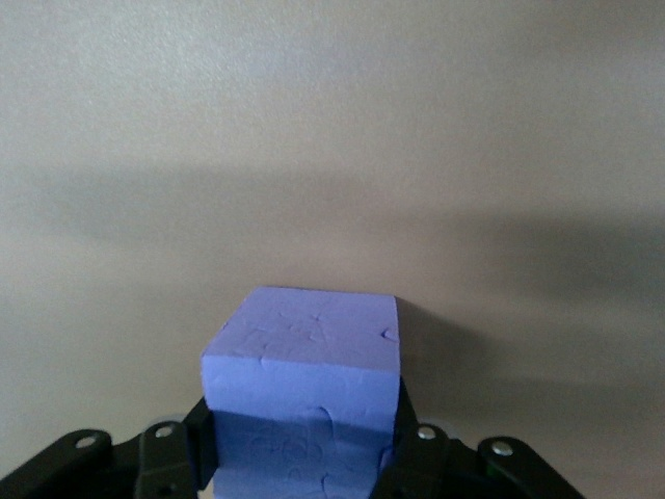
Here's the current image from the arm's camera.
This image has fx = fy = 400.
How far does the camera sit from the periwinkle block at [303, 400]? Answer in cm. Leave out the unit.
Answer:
11.8
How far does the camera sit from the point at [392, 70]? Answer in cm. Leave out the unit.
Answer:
14.2
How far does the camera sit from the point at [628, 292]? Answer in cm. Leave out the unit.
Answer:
14.9
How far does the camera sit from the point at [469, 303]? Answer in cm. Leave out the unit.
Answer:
16.0
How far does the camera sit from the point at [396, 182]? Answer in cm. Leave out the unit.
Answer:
15.2
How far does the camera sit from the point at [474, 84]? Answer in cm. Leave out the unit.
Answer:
13.9
